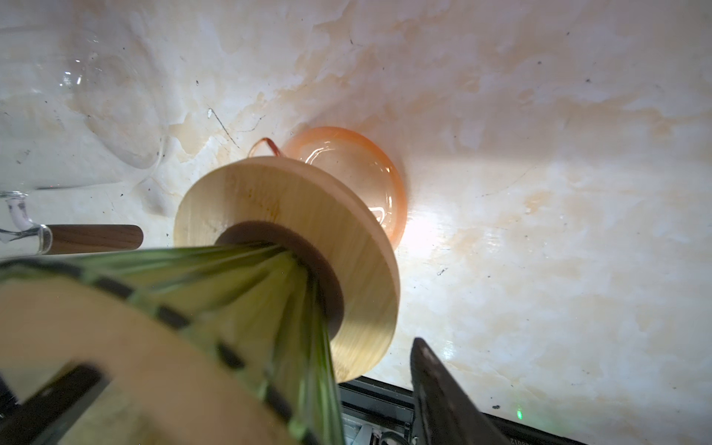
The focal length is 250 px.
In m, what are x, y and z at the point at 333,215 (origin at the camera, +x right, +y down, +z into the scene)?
(-0.004, 0.001, 0.083)

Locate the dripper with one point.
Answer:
[238,277]

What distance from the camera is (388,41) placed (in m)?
0.145

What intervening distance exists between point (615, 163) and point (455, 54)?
0.336 ft

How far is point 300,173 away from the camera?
0.083 meters

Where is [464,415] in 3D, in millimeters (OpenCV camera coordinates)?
(29, 46, 60)

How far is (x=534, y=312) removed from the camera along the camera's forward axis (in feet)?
0.582

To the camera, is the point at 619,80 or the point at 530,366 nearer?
the point at 619,80

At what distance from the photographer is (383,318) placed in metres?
0.091

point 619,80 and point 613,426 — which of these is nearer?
point 619,80

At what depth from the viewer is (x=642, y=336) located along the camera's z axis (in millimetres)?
162

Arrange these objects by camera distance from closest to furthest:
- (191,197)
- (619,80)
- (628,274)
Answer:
(191,197) → (619,80) → (628,274)

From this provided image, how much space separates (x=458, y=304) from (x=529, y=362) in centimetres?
6.9

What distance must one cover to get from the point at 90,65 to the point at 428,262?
12.72 inches

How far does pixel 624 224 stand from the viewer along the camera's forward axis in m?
0.143

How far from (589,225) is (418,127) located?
115 mm

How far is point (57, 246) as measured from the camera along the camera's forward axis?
0.585 ft

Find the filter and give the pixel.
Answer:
[96, 327]

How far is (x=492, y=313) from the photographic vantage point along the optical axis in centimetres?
18.8
